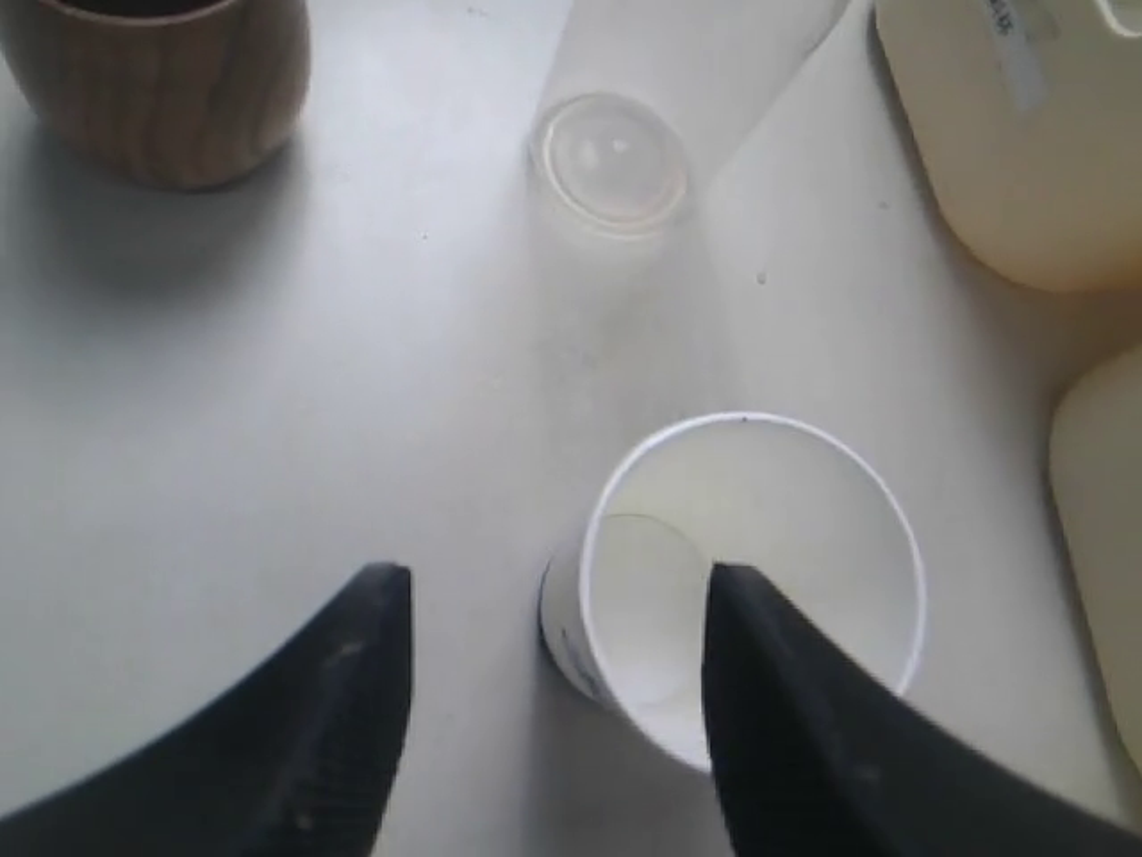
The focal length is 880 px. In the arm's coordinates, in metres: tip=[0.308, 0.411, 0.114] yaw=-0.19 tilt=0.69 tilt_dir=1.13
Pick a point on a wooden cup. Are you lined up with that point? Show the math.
Wooden cup: at (161, 81)
Spot straight below the gripper: (460, 647)
Offset right in the image ≈ -0.083 m
Offset up in the image ≈ 0.123 m
Image right, in the arm's axes = (cos(yaw), sin(yaw)) = (cos(-0.19), sin(-0.19)) = (0.982, -0.189)
Image up, in the arm's axes = (-sin(yaw), cos(yaw)) = (0.189, 0.982)
Move = offset right × image right + offset up × image up = -0.083 × (0.982, -0.189) + 0.123 × (0.189, 0.982) = (-0.058, 0.136) m
New position = tip + move = (0.308, 0.411) + (-0.058, 0.136) = (0.250, 0.547) m
Distance to move = √((-0.058)² + 0.136²) = 0.148 m
Lined up (within 0.02 m)? 0.148 ≥ 0.02, so no
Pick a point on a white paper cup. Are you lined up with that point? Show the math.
White paper cup: at (810, 518)
Spot straight below the gripper: (460, 647)
Offset right in the image ≈ 0.074 m
Offset up in the image ≈ 0.029 m
Image right, in the arm's axes = (cos(yaw), sin(yaw)) = (cos(-0.19), sin(-0.19)) = (0.982, -0.189)
Image up, in the arm's axes = (-sin(yaw), cos(yaw)) = (0.189, 0.982)
Move = offset right × image right + offset up × image up = 0.074 × (0.982, -0.189) + 0.029 × (0.189, 0.982) = (0.078, 0.014) m
New position = tip + move = (0.308, 0.411) + (0.078, 0.014) = (0.386, 0.425) m
Distance to move = √(0.078² + 0.014²) = 0.079 m
Lined up (within 0.02 m)? 0.079 ≥ 0.02, so no
